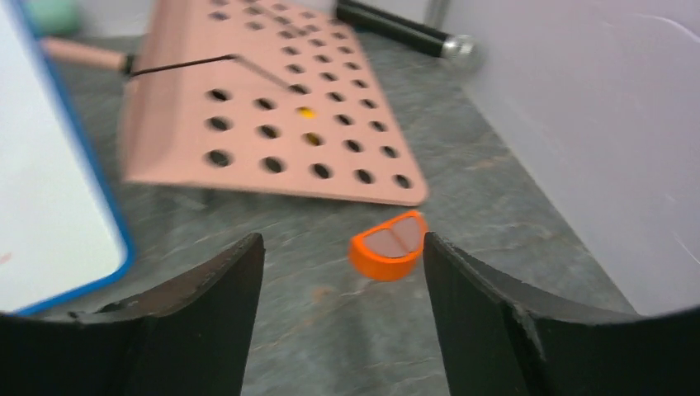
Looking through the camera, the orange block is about 0.276 metres away.
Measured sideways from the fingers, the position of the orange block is 0.029 metres right.
